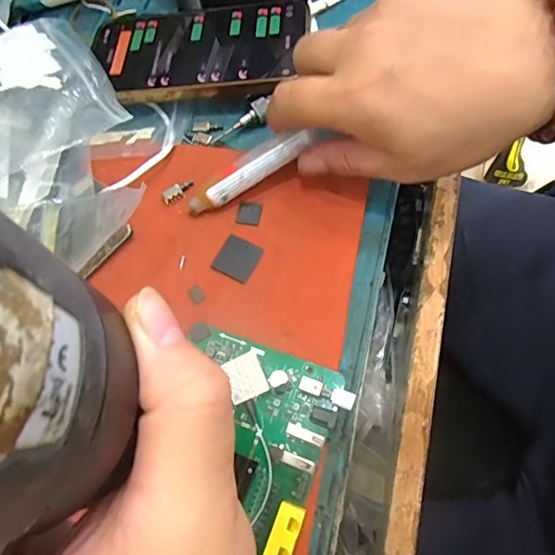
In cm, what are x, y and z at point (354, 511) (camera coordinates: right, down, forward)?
(5.4, 16.4, 34.4)

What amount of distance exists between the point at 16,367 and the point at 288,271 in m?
0.225

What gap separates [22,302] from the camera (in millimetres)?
81

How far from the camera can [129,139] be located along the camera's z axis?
34.3 cm

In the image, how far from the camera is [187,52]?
0.352 metres

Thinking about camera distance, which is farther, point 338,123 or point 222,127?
point 222,127

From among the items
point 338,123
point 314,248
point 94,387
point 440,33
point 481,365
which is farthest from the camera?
point 481,365

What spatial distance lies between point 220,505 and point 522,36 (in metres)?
0.227

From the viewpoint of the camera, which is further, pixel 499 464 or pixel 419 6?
pixel 499 464

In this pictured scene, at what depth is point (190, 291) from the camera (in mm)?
299

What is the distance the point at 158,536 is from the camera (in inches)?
4.58

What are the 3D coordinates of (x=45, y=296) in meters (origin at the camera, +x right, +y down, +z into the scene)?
(-0.042, 0.003, 0.088)

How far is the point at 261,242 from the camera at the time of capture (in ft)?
0.996

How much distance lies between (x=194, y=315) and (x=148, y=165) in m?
0.109

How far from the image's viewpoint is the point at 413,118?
232mm

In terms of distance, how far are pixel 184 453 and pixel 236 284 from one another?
0.183 metres

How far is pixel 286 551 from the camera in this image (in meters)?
0.232

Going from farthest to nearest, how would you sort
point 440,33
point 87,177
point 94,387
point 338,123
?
point 87,177
point 338,123
point 440,33
point 94,387

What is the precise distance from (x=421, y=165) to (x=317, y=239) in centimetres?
7.7

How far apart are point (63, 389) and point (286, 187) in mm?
242

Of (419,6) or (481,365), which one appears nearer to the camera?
(419,6)

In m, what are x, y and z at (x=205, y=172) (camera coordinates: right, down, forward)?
(-0.048, -0.070, 0.325)

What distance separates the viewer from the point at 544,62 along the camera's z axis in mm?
216
